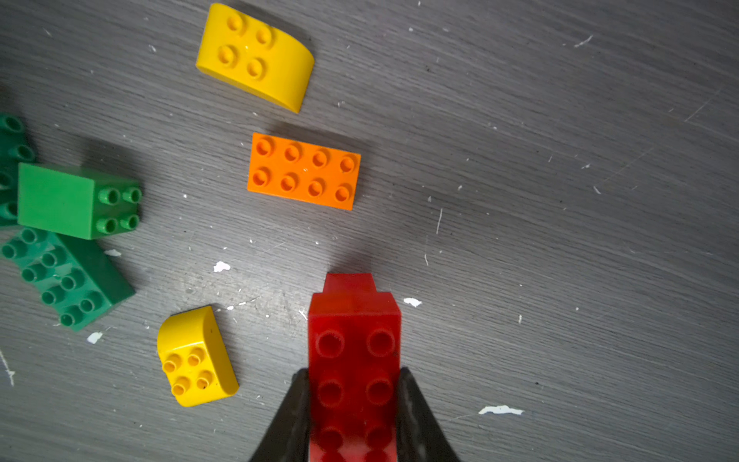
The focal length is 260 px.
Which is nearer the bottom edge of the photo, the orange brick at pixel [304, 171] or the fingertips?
The fingertips.
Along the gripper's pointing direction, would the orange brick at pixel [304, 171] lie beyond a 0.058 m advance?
Yes.
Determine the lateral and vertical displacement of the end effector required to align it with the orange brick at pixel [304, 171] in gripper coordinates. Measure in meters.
0.031 m left, 0.051 m up.
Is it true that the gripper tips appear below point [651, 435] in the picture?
No.
